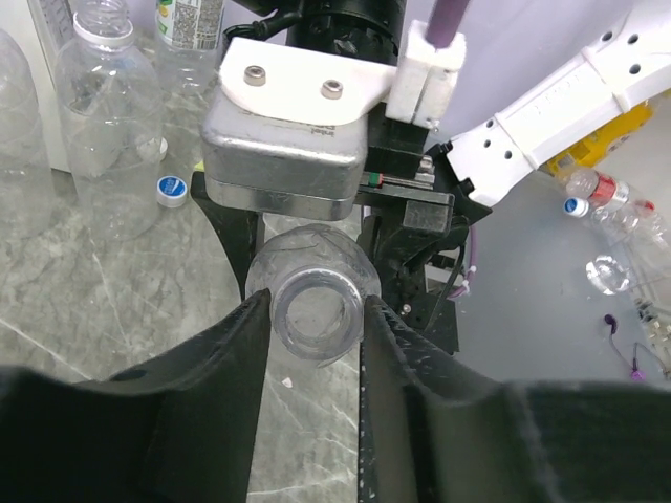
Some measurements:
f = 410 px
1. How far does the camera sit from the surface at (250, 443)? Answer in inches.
Approximately 4.5 in.
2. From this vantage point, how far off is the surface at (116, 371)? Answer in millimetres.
Approximately 324 mm.
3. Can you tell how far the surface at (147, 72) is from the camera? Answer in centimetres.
Approximately 27.0 cm.
